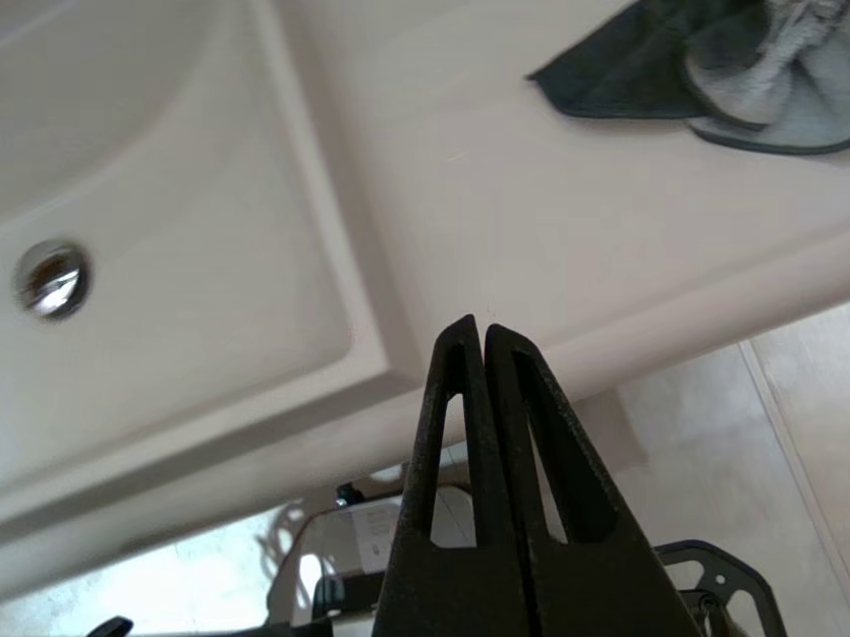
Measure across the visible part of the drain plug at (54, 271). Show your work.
Physical size ≈ 7.0 cm
Edges: (40, 316), (66, 239)
Apparent size = √((66 − 40)² + (316 − 239)²) = 81 px
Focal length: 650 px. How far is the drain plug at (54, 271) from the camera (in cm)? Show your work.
Depth = focal length × physical size ÷ apparent size = 650 × 7.0 ÷ 81 = 56.2 cm
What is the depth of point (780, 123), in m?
0.36
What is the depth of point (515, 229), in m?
0.40
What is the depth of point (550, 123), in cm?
39.7
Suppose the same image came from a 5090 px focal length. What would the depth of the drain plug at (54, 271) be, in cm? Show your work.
Depth = focal length × physical size ÷ apparent size = 5090 × 7.0 ÷ 81 = 439.9 cm
